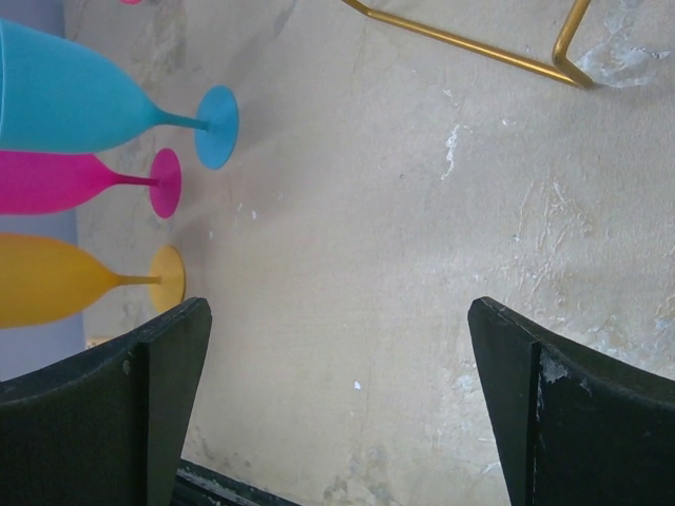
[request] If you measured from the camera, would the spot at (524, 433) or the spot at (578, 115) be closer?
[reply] the spot at (524, 433)
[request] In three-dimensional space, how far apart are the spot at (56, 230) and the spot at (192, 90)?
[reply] around 448 millimetres
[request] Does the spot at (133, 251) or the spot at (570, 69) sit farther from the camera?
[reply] the spot at (133, 251)
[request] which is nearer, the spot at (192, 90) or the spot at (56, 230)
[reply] the spot at (192, 90)
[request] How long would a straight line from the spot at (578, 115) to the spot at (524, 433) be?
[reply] around 157 millimetres
